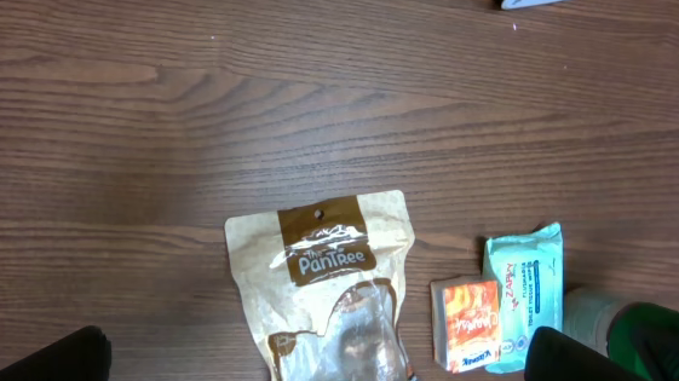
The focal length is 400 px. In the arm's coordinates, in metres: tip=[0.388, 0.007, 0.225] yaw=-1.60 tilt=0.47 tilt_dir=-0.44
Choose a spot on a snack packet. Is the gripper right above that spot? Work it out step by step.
Snack packet: pixel (316, 253)
Where the gripper would land: (253, 244)
Error right in the picture ~ 0.049 m
Error up in the picture ~ -0.007 m
Picture right, in the arm's axes = (cos(yaw), sin(yaw)) = (cos(-1.60), sin(-1.60)) = (-0.029, -1.000)
Picture up, in the arm's axes = (-sin(yaw), cos(yaw)) = (1.000, -0.029)
Move = error right * picture right + error up * picture up = 0.049 * (-0.029, -1.000) + (-0.007) * (1.000, -0.029) = (-0.008, -0.049) m
New position = tip + move = (0.388, 0.007) + (-0.008, -0.049) = (0.380, -0.042) m
Length of the move = sqrt((-0.008)**2 + (-0.049)**2) = 0.050 m
Lined up (within 0.02 m)? 0.050 >= 0.02, so no
